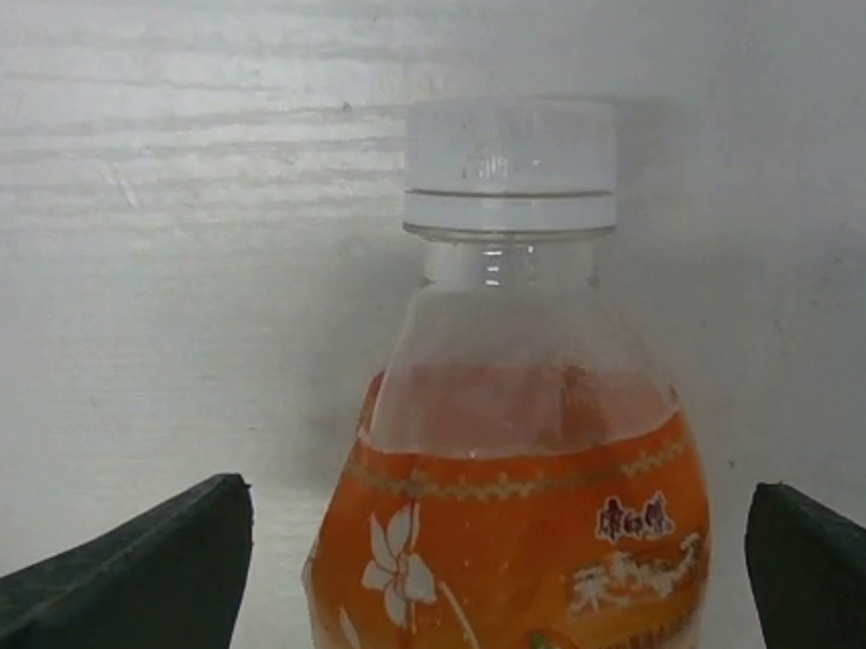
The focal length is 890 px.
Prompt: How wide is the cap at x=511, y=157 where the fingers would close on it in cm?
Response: ~1.7 cm.

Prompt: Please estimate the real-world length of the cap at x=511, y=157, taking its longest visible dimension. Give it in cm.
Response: ~2.9 cm.

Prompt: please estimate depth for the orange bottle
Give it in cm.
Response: ~11.3 cm.

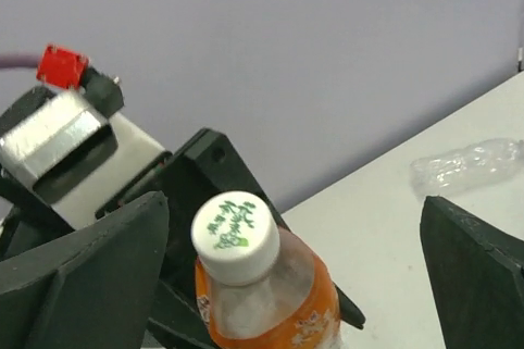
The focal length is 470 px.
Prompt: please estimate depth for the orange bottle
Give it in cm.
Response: ~18.6 cm.

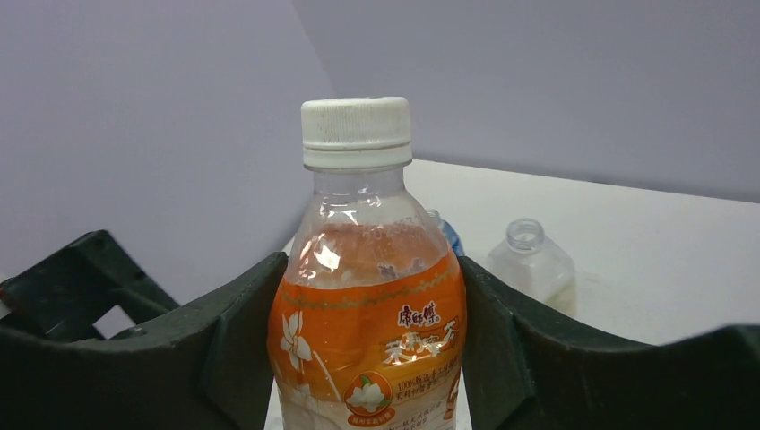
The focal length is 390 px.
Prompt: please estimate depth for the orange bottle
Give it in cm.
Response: ~9.6 cm.

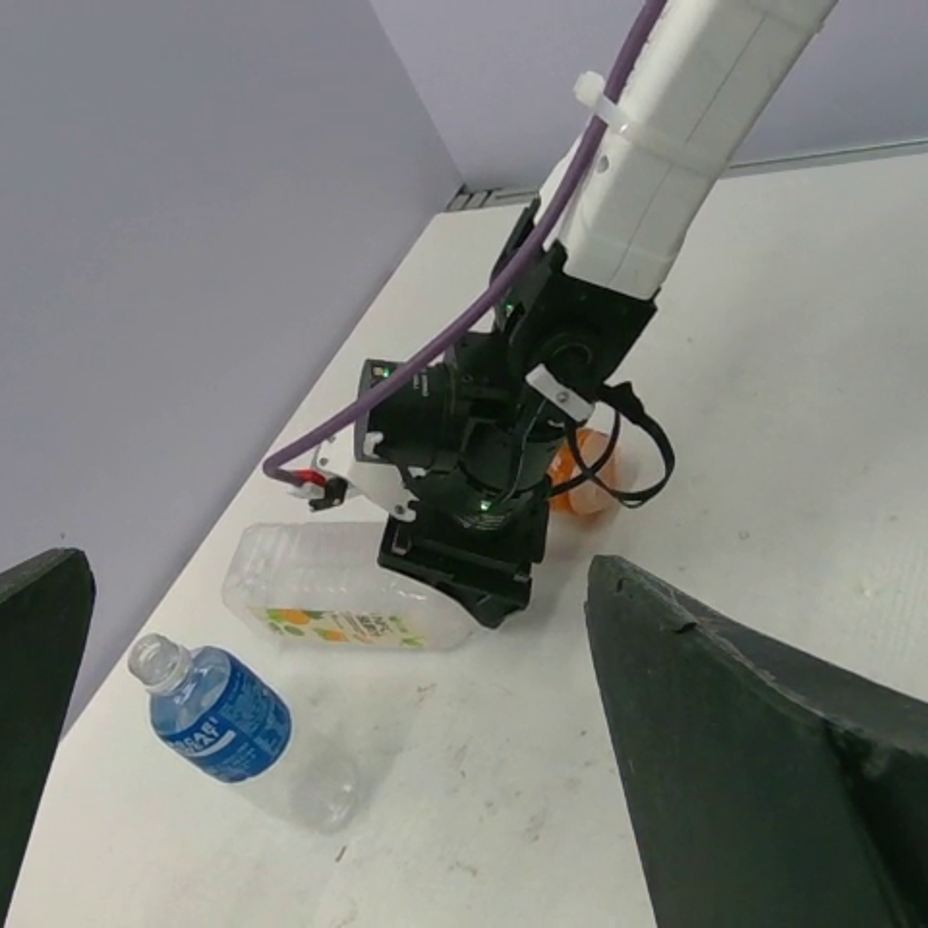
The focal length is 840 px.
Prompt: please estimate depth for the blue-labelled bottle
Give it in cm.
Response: ~49.3 cm.

